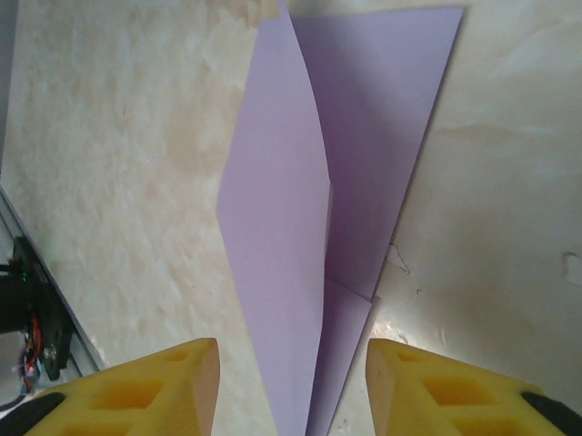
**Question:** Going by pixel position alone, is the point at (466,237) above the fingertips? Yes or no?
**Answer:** yes

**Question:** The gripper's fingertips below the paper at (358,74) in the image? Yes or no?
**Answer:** yes

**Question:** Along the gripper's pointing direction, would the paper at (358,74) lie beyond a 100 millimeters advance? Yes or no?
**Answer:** no

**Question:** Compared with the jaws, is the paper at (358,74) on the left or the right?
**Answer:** right

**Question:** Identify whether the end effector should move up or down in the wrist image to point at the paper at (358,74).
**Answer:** up

